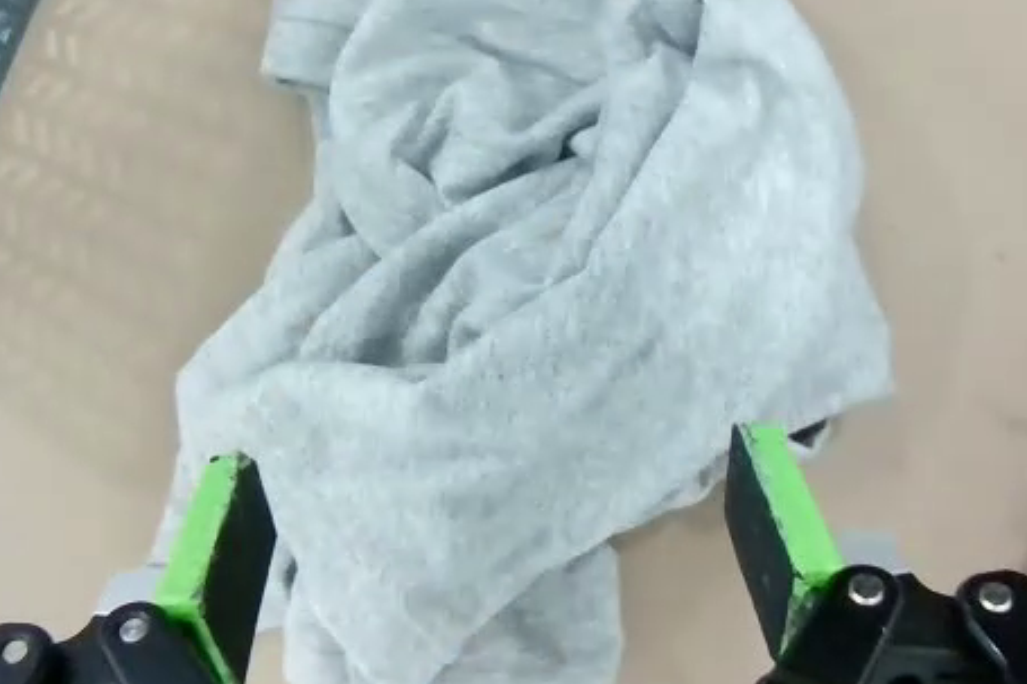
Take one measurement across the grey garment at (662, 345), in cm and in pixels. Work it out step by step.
True span ~ 18.3 cm
Edges: (279, 248), (874, 399)
Span in the image = sqrt((874 - 279)**2 + (399 - 248)**2) = 614 px
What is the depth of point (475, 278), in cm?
20.7
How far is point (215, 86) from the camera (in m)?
0.272
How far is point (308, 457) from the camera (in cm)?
19.7
